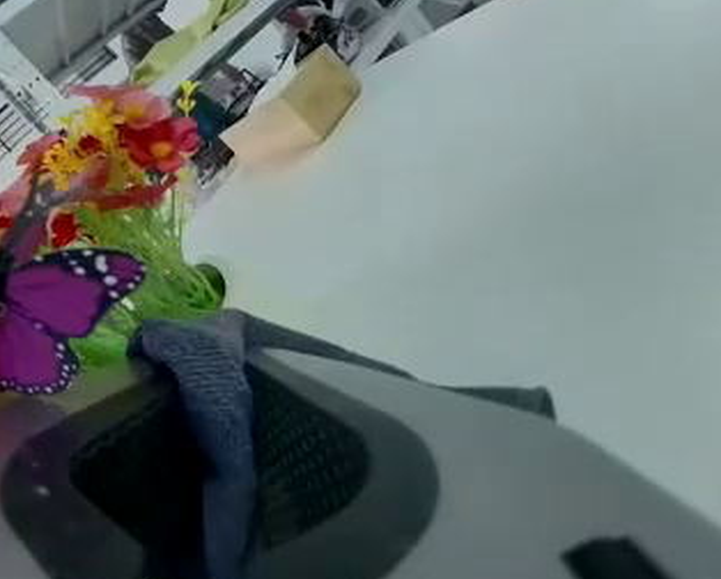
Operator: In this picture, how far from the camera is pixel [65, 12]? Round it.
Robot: It's 21 in away.
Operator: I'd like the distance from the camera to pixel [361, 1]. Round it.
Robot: That's 51 in.
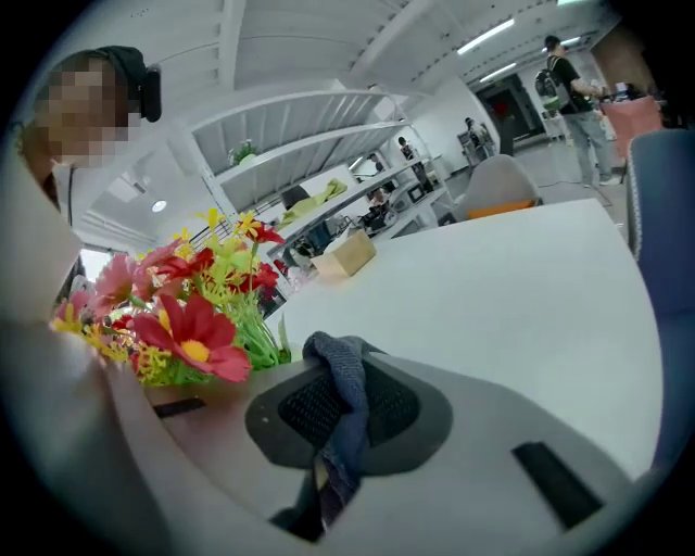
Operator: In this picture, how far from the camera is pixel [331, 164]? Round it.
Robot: It's 59 in away.
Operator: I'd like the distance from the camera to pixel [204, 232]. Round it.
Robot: That's 203 in.
